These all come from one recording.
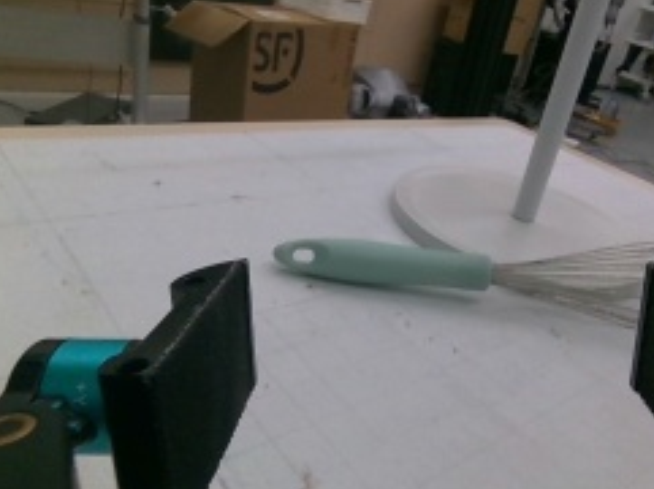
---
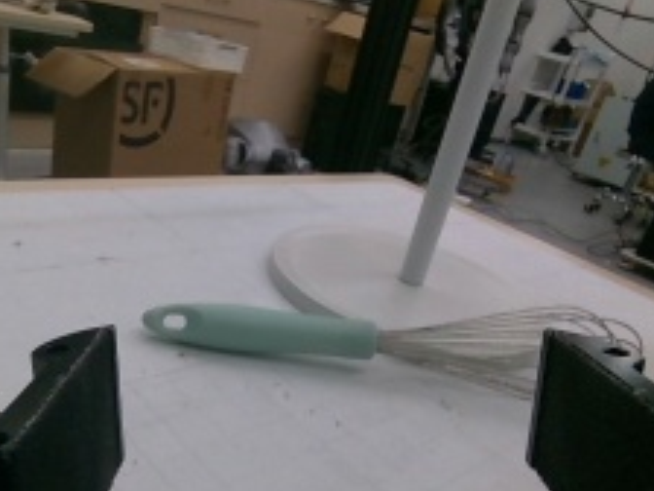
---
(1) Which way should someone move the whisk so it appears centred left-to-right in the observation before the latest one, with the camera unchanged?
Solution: Left
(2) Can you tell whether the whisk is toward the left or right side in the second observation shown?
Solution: Right
